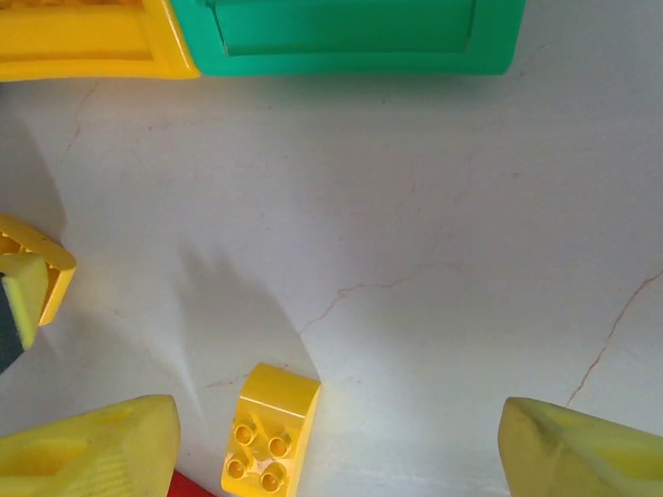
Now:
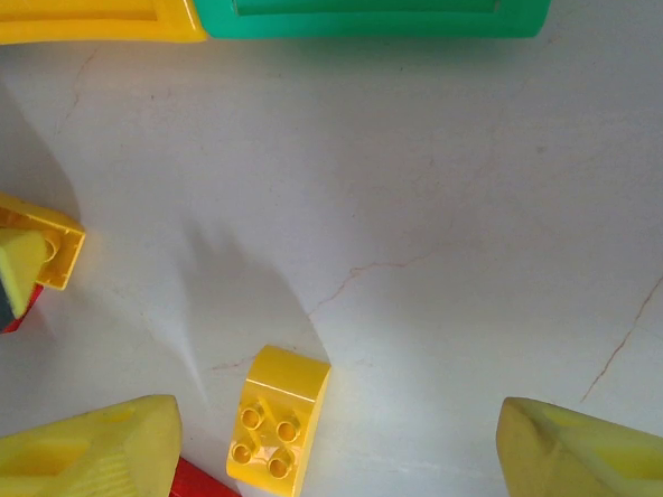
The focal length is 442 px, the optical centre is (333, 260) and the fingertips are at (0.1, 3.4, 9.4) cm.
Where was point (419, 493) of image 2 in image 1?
out of view
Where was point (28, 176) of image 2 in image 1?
[31, 203]
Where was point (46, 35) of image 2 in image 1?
[51, 72]
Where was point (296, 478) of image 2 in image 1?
[288, 492]
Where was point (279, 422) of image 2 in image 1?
[271, 438]
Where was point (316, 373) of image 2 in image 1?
[306, 390]
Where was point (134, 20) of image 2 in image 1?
[132, 60]
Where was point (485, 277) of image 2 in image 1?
[466, 295]
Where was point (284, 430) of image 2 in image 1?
[275, 446]
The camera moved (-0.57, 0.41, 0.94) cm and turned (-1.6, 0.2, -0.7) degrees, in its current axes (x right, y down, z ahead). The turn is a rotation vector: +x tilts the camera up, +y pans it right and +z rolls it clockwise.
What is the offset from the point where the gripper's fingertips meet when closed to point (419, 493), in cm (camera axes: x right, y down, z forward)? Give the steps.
In image 1: out of view, so can't triangulate
Estimated depth ≈ 18.7 cm
Right of the camera = (x - centre x) * depth / focal length = (419 - 333) * 18.7 / 442 = 3.6 cm
Down from the camera = (y - centre y) * depth / focal length = (493 - 260) * 18.7 / 442 = 9.9 cm
From the fingertips = (right, down, depth) - fingertips = (3.6, 9.9, 18.7) - (0.1, 3.4, 9.4) = (3.5, 6.5, 9.3) cm
Between the fingers? no
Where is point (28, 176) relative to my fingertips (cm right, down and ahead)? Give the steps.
In image 1: (31, 203)
Lens distortion: small
With the camera's turn undone = (31, 203) rotated by (1.6, -0.2, 0.7) degrees = (28, 187)
Parallax in y = 187 - 176 = 11 px
Pixels from centre = 187 - 260 = -73 px
Depth = (focal length * move down - pixels from centre * move ahead) / parallax = (442 * 0.41 - (-73) * 0.94) / 11 = (181.22 - (-68.62)) / 11 = 249.84 / 11 = 22.7 cm
Right of the camera ≈ -15.9 cm
Down from the camera ≈ -4.4 cm
From the fingertips = (right, down, depth) - fingertips = (-15.9, -4.4, 22.7) - (0.1, 3.4, 9.4) = (-16.0, -7.8, 13.3) cm
Between the fingers? no
